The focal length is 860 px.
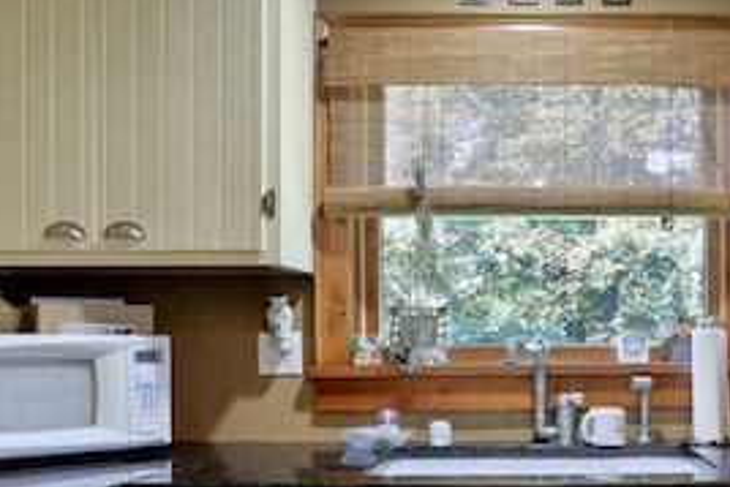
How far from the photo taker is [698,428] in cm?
200

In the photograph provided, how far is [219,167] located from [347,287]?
482mm

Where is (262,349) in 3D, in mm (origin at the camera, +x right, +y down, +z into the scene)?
(-255, 287, 2377)

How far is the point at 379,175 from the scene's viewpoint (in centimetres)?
239

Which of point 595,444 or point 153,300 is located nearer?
point 595,444

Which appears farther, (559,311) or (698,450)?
(559,311)

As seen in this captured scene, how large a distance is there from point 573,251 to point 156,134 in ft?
3.47

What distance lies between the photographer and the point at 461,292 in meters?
2.35

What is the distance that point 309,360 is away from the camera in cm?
236

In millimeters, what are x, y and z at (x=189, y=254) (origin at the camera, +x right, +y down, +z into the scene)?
(-380, 35, 2114)

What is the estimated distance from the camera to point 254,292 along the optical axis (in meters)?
2.41

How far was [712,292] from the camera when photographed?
223cm

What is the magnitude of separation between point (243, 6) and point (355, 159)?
18.6 inches

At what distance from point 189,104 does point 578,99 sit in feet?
3.18

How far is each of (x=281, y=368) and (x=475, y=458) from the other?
1.89 ft

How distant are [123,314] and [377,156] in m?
0.75

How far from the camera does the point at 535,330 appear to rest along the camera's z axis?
7.57 feet

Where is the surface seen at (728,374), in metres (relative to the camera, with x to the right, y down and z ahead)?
(0.93, 0.33, 2.07)

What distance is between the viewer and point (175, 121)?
2.14m

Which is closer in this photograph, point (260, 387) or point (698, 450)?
point (698, 450)

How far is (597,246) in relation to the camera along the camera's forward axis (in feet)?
7.55
